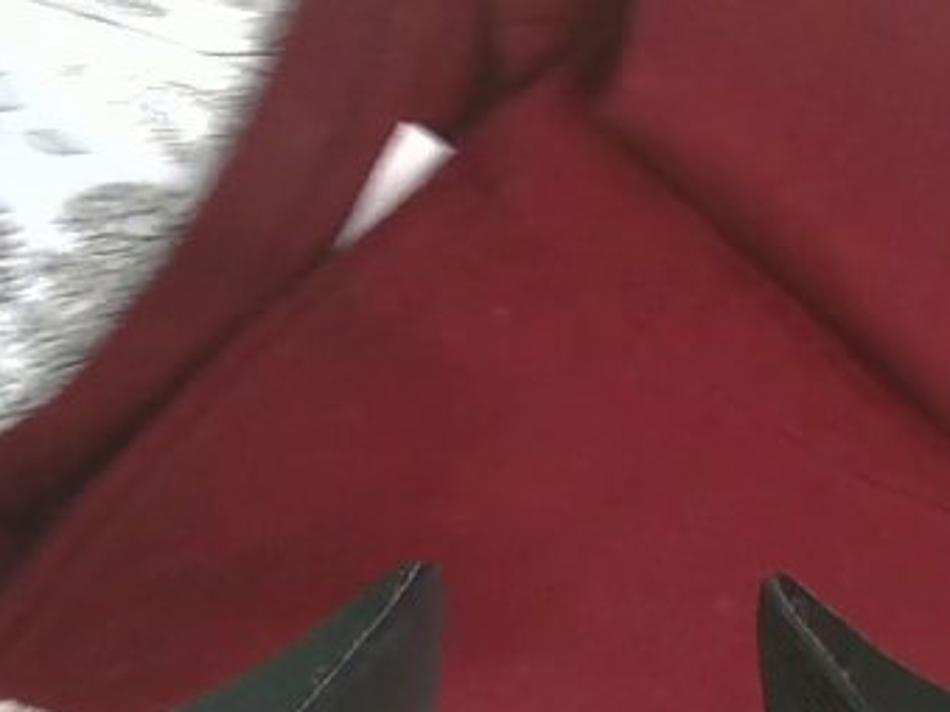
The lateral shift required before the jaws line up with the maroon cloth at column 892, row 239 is 0.061 metres right.
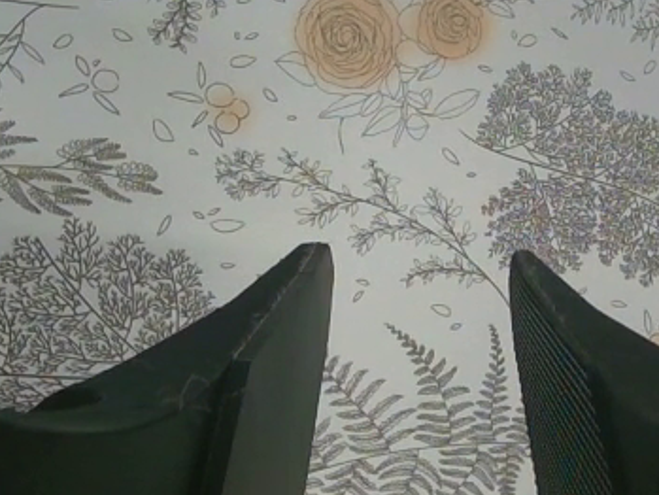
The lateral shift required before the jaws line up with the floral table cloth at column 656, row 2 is 0.101 metres right.
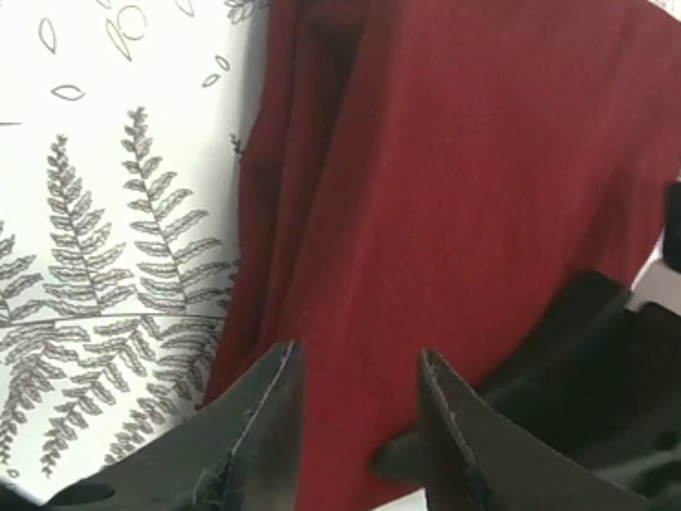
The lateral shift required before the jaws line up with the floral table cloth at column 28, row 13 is 0.066 metres left.
